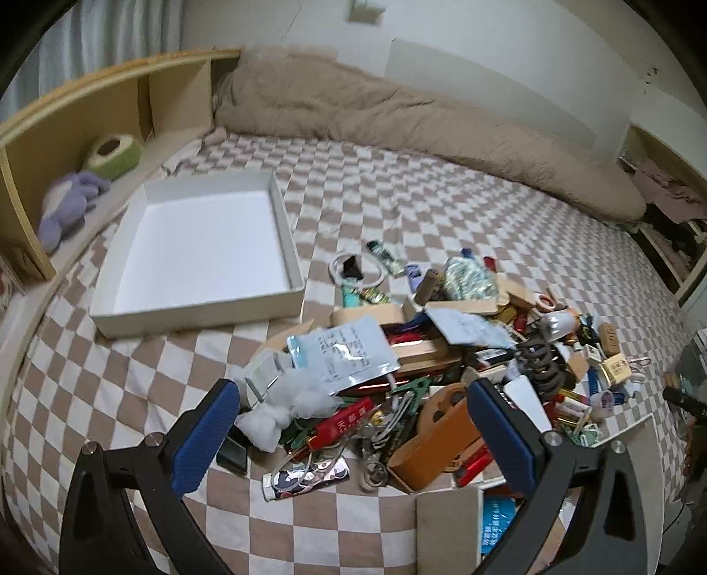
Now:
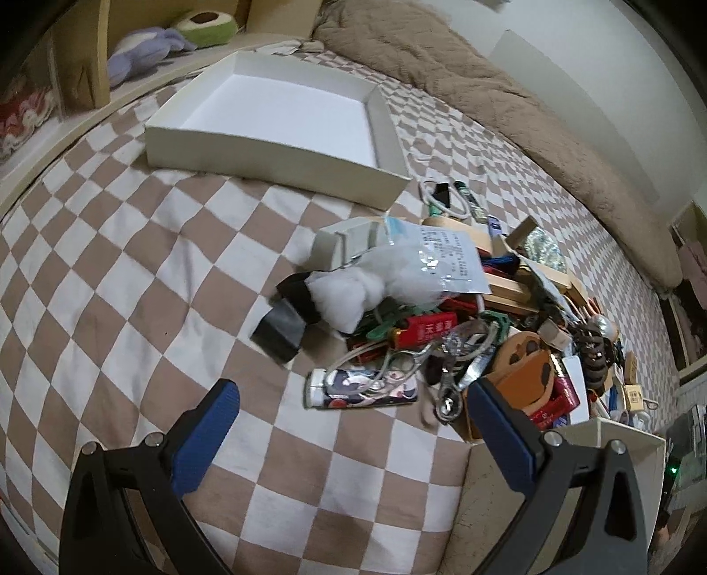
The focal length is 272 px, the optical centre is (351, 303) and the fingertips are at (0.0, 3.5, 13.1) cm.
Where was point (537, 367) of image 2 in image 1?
[464, 415]
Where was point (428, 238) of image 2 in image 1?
[325, 345]
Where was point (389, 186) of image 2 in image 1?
[292, 299]
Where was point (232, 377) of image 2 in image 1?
[213, 491]
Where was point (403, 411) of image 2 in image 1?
[342, 486]
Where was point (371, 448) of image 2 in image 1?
[323, 517]
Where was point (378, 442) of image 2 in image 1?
[327, 512]
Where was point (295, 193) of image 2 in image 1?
[219, 332]
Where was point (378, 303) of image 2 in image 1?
[289, 422]
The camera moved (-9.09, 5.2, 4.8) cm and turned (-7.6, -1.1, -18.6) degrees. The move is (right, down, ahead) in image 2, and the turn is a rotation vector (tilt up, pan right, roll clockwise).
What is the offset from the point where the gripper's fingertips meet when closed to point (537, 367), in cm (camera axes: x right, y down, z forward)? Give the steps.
Same point in image 1: (464, 415)
Lens distortion: too large to triangulate
Estimated depth ≈ 20.0 cm
Right of the camera ≈ 16.9 cm
Down from the camera ≈ 5.8 cm
From the fingertips = (right, down, depth) - fingertips = (16.9, 5.8, 20.0) - (0.0, 3.5, 13.1) = (16.9, 2.3, 6.9) cm
Would the fingertips close on that exact spot? no
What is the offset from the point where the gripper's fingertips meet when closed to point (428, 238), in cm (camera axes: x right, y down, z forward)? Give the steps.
Same point in image 1: (325, 345)
Lens distortion: small
Without the rotation = (325, 345) rotated by (7.6, 1.1, 18.6) degrees = (324, 300)
Parallax in x = 324 - 428 = -104 px
Pixels from centre = 324 - 351 = -27 px
Depth = (focal length × move right - pixels from centre × move ahead) / parallax = (272 × (-9.09) - (-27) × 4.8) / (-104) = (-2472.48 - (-129.6)) / (-104) = -2342.88 / (-104) = 22.5 cm
Right of the camera ≈ 6.7 cm
Down from the camera ≈ -5.7 cm
From the fingertips = (right, down, depth) - fingertips = (6.7, -5.7, 22.5) - (0.0, 3.5, 13.1) = (6.7, -9.2, 9.4) cm
Would the fingertips close on that exact spot? no
